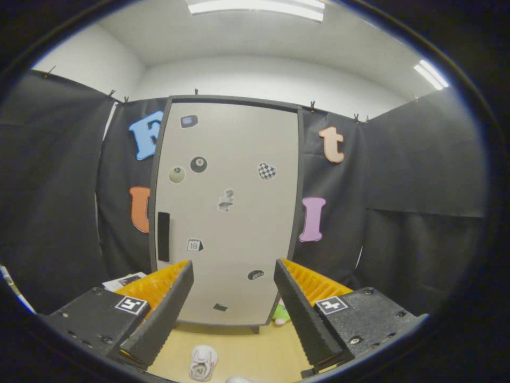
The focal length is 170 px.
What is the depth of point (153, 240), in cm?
38.3
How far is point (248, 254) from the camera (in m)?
0.399
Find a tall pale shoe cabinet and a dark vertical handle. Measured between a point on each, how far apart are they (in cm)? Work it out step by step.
Tall pale shoe cabinet: at (230, 213), depth ~ 39.7 cm
Dark vertical handle: at (163, 236), depth ~ 38.4 cm
Difference in the image plane ~ 17.1 cm
Depth difference = 39.7 - 38.4 = 1.3 cm
Straight-line distance = sqrt(difference in the image plane**2 + depth difference**2) = sqrt(17.1**2 + 1.3**2) = 17.1 cm
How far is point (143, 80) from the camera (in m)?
1.092
